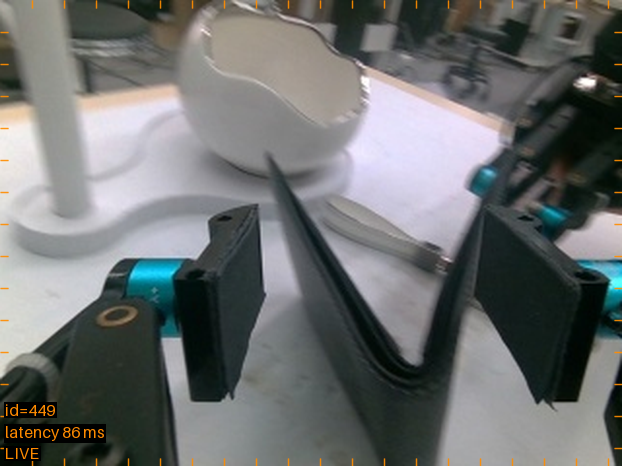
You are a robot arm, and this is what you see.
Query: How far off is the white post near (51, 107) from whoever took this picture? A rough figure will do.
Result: 21 cm
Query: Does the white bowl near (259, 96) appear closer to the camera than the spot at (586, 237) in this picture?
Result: Yes
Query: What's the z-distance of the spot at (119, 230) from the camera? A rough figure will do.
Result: 25 cm
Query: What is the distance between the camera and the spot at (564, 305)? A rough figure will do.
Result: 7 cm
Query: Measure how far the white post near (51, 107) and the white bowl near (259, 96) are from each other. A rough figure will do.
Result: 10 cm
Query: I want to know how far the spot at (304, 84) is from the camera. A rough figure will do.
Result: 35 cm
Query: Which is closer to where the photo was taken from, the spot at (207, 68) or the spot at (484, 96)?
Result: The spot at (207, 68)
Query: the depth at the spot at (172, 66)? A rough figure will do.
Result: 239 cm
